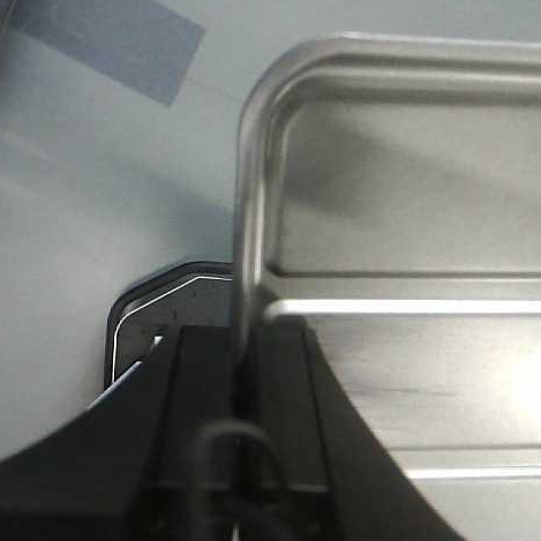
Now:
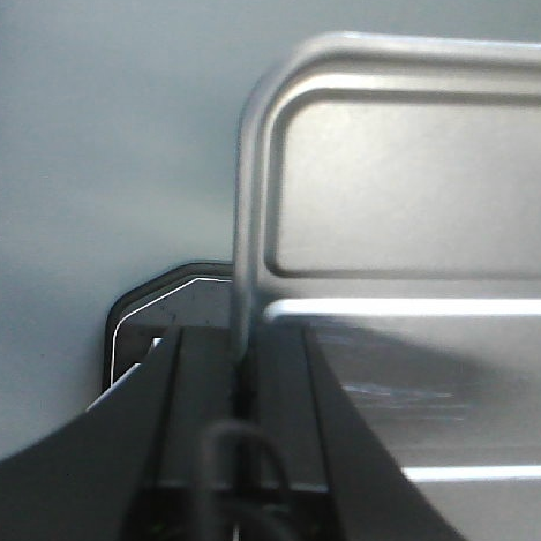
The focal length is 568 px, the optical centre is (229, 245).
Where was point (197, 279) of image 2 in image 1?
[198, 278]
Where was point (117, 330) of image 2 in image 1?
[118, 328]
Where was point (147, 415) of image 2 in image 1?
on the gripper
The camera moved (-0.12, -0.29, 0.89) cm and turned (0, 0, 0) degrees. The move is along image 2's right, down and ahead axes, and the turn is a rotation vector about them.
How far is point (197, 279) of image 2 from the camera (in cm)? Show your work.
In image 1: (198, 278)
Lens distortion: small
Without the rotation = (198, 278) rotated by (0, 0, 0) degrees = (198, 278)
Disparity in x = 198 - 197 = 1 px, too small to triangulate
Depth: about 93.2 cm
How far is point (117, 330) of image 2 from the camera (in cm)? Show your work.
In image 1: (118, 328)
Lens distortion: small
Without the rotation = (118, 328) rotated by (0, 0, 0) degrees = (118, 328)
Disparity in y = 328 - 330 = -2 px, too small to triangulate
Depth: about 86.9 cm
